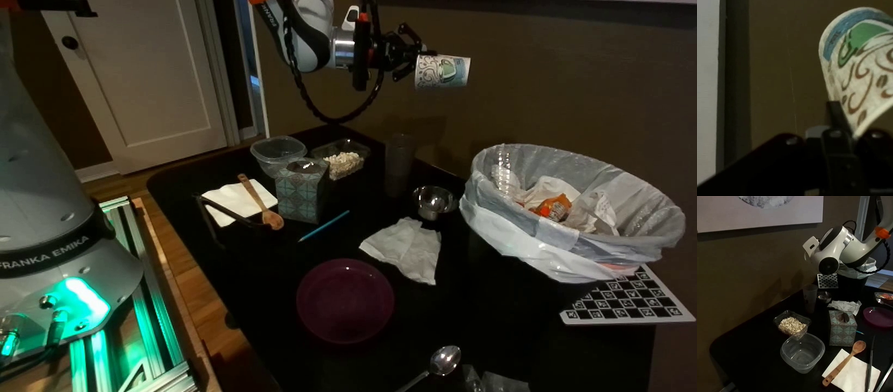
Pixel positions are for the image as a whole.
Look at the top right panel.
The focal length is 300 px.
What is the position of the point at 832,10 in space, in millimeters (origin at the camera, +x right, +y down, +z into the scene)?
(61, -144, 498)

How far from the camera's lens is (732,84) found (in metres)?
0.44

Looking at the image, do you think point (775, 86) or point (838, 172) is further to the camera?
point (775, 86)

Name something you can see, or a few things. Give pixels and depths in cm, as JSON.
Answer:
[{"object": "brown wall", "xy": [772, 44], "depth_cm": 47.1}]

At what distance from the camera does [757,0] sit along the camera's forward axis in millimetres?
514

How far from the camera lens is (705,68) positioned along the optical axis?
1.346ft

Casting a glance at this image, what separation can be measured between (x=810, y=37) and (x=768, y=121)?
15.3 cm

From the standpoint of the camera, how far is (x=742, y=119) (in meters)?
0.42

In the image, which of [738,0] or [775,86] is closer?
[775,86]

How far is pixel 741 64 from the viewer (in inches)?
17.98

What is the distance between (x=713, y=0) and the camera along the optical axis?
0.46m

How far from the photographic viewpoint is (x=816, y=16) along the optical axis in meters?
0.49

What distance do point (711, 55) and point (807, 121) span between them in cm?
16.2

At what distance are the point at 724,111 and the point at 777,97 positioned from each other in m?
0.08

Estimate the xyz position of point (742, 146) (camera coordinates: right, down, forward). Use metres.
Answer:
(-0.069, 0.064, 0.400)

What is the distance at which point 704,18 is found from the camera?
1.470ft

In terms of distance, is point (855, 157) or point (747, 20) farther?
point (747, 20)
